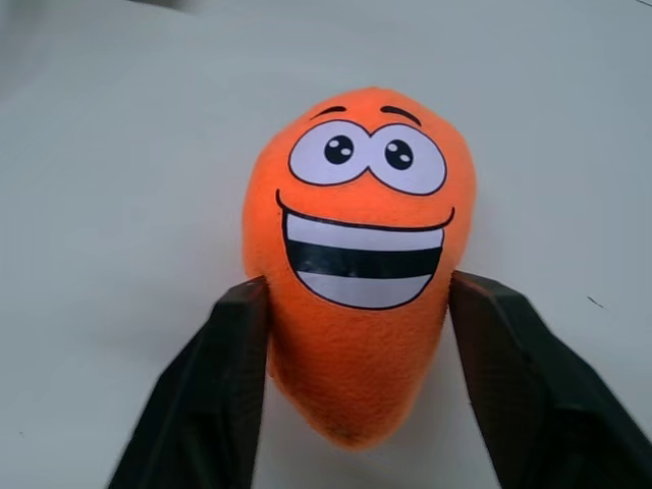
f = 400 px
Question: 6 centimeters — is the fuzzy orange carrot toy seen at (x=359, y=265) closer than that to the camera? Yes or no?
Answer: No.

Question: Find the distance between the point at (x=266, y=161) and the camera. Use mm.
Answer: The point at (x=266, y=161) sits about 105 millimeters away.

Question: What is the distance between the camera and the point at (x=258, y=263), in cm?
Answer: The camera is 10 centimeters from the point at (x=258, y=263).

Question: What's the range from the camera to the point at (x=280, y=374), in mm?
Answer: Close to 96 millimeters.

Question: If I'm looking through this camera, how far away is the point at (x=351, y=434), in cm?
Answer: I'd estimate 9 centimeters.

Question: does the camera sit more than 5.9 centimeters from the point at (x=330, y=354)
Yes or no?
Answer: Yes.

